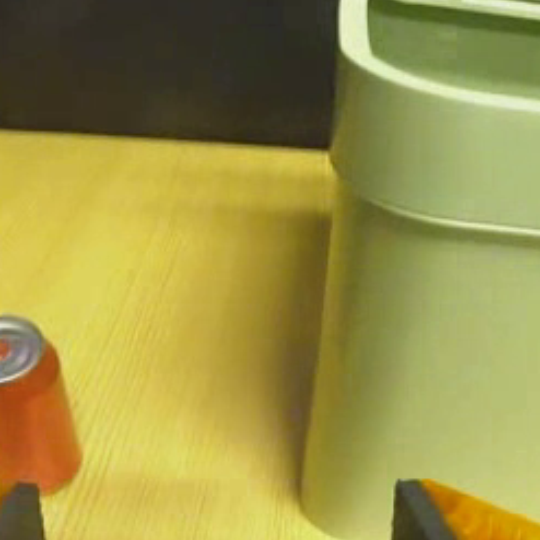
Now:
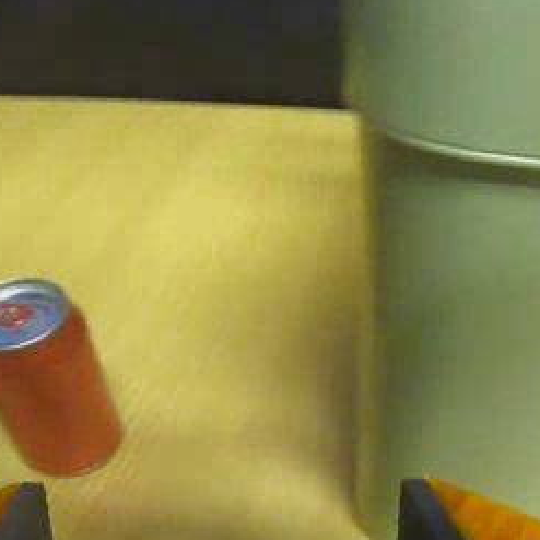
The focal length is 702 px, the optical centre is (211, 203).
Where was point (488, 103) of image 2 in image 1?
[450, 182]
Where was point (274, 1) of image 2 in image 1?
[182, 46]
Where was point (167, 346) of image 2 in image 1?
[102, 371]
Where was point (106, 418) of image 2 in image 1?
[70, 438]
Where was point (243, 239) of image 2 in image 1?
[159, 269]
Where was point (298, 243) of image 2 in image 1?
[211, 273]
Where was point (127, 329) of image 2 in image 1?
[62, 356]
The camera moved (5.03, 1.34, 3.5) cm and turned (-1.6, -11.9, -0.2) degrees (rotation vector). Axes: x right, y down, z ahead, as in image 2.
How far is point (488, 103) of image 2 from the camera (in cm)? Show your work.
Match in image 1: (450, 182)
Lens distortion: too large to triangulate
Depth: about 14.2 cm
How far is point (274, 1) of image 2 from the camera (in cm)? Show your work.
Match in image 1: (182, 46)
Lens distortion: too large to triangulate
Depth: about 58.9 cm
